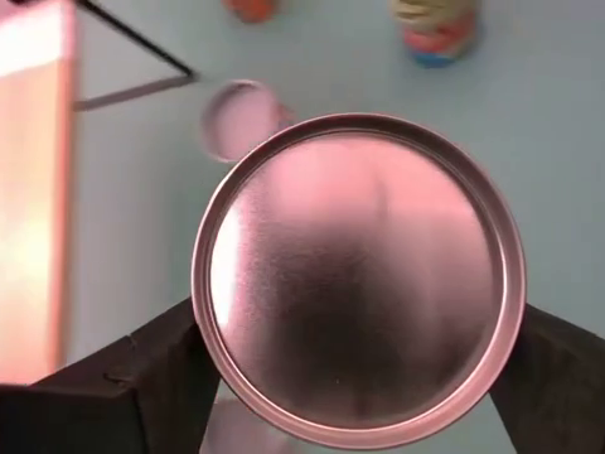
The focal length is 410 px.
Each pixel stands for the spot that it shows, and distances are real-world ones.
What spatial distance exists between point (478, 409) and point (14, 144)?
394 millimetres

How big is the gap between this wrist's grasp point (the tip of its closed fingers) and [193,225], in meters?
0.327

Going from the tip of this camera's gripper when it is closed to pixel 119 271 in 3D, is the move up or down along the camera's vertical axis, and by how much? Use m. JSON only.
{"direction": "down", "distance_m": 0.028}

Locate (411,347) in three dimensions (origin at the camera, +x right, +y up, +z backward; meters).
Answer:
(0.022, -0.024, -0.080)

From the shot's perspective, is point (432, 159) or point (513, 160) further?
point (513, 160)

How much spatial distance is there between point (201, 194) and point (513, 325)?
1.208 ft

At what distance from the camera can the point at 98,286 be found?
45.1 cm

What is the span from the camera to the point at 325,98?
0.371 m

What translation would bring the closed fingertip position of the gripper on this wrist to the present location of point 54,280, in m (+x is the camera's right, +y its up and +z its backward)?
(-0.179, -0.016, -0.166)

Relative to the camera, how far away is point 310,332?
0.082 m

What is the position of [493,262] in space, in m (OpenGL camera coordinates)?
(0.039, -0.007, -0.081)

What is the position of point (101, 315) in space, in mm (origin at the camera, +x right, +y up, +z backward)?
(-218, -96, -445)

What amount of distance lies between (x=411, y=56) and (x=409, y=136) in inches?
11.57

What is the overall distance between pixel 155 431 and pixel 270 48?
39.2 centimetres

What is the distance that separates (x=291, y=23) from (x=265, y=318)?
37.7 centimetres

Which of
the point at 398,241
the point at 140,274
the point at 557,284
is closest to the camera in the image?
the point at 398,241

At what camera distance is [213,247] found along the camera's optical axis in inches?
3.47

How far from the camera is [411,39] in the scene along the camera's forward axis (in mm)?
308

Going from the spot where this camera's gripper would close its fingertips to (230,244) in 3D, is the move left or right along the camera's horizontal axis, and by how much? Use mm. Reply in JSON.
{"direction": "left", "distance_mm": 28}

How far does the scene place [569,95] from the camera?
29.6cm

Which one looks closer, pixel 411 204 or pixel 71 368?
pixel 71 368

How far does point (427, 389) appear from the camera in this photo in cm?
7.8

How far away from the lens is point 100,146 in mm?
474

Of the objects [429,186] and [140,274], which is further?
[140,274]

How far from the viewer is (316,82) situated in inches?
14.80

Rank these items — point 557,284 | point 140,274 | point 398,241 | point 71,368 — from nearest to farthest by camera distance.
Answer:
point 71,368 → point 398,241 → point 557,284 → point 140,274

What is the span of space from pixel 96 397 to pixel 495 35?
1.205 ft
